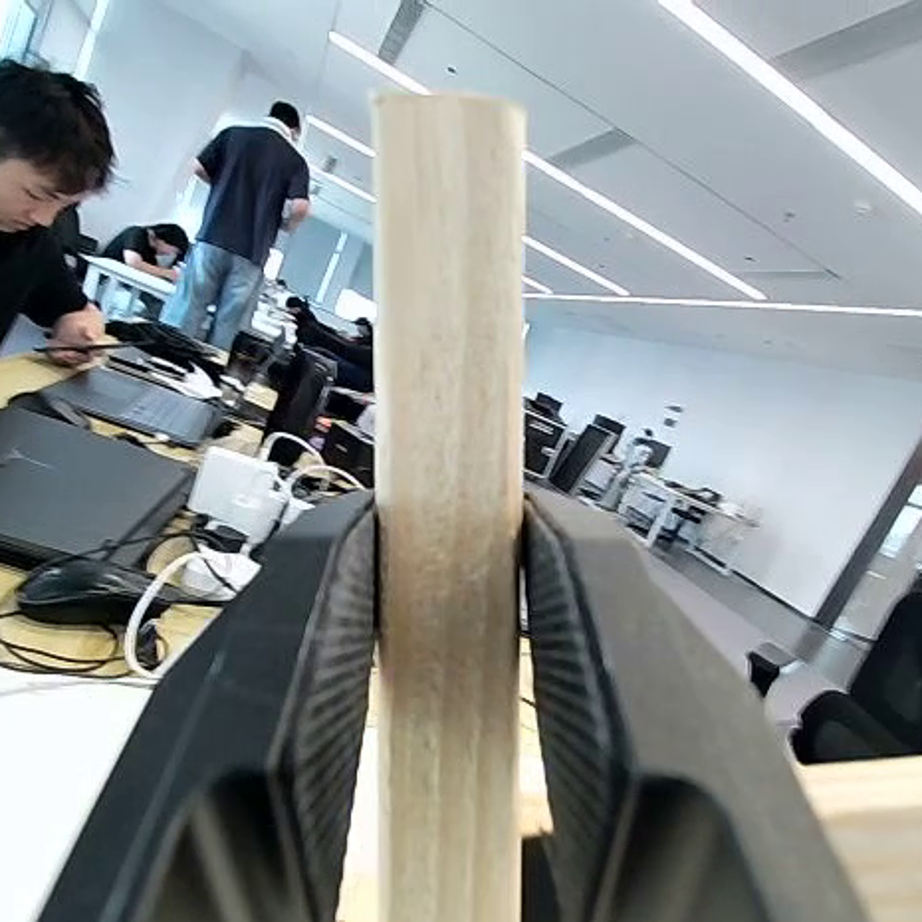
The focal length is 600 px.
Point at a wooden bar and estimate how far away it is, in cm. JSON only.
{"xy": [447, 173], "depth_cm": 8.3}
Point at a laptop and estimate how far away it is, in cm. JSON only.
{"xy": [173, 425], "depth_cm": 107.5}
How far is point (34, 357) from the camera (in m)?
1.205
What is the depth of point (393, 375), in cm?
8.5
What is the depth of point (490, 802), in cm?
9.2
